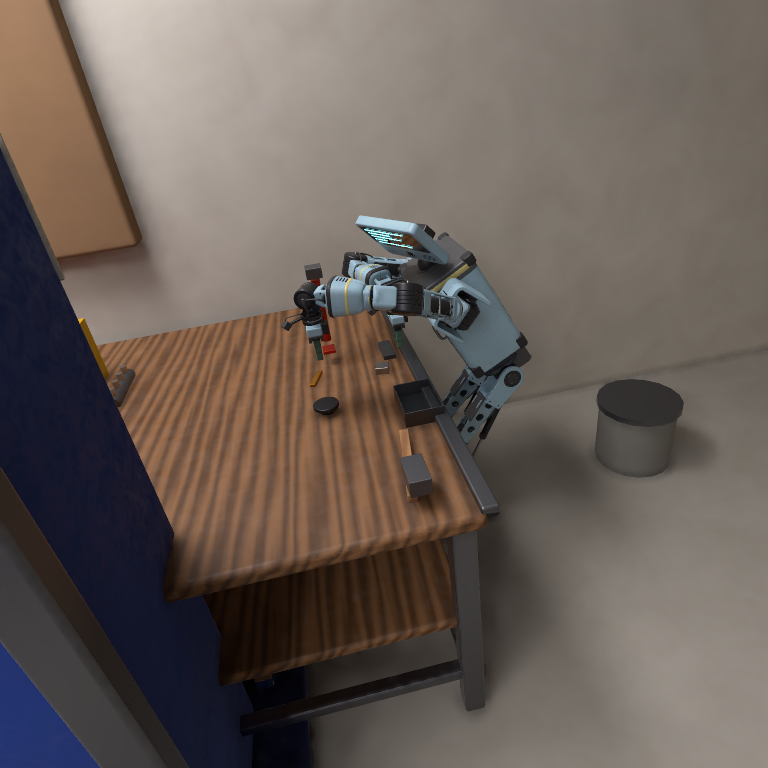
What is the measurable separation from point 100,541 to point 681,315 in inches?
132.52

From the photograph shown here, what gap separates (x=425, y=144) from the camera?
2.512m

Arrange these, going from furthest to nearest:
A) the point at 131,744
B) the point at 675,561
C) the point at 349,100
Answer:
the point at 349,100
the point at 675,561
the point at 131,744

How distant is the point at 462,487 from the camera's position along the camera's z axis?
4.594ft

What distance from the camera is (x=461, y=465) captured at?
1441 mm

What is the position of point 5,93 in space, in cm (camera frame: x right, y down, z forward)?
(-146.3, -112.3, 203.1)

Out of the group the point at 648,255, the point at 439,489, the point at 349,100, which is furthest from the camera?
the point at 648,255

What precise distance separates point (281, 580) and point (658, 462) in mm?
1899

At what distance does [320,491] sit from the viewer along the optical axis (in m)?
1.458

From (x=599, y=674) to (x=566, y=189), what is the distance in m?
2.232

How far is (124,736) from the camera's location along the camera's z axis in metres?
0.900

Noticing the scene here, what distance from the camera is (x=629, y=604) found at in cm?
203.5

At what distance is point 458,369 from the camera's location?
3.147 metres

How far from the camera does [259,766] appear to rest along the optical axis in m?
1.651

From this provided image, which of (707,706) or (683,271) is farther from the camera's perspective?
(683,271)

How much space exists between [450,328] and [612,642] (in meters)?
1.287

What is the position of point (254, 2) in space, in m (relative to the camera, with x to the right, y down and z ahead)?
(-0.526, -1.550, 2.135)

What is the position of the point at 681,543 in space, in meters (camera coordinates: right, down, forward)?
(1.273, 0.683, 2.249)

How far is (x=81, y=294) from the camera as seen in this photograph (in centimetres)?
254.9

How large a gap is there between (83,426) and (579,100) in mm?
2607

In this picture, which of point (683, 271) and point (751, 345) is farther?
point (751, 345)

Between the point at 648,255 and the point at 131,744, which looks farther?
the point at 648,255

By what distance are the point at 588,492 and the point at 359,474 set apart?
5.064ft
